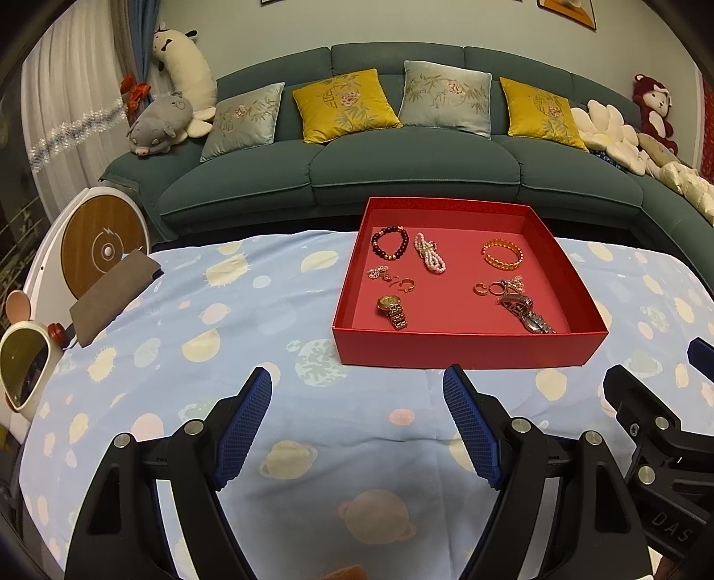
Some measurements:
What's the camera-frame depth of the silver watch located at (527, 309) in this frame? Its depth is about 0.239 m.
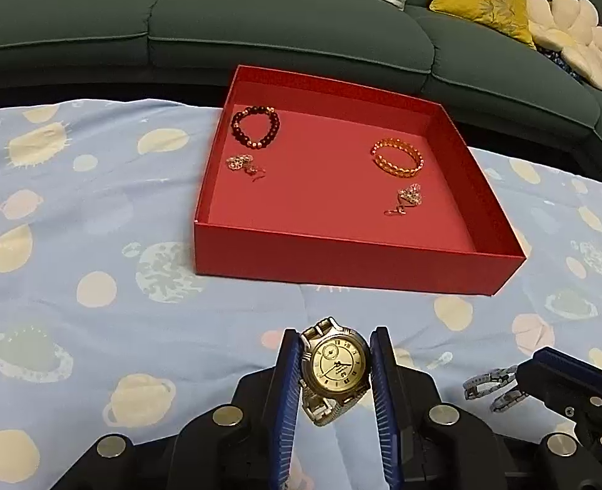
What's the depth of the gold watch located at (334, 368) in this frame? Its depth is about 0.113 m.
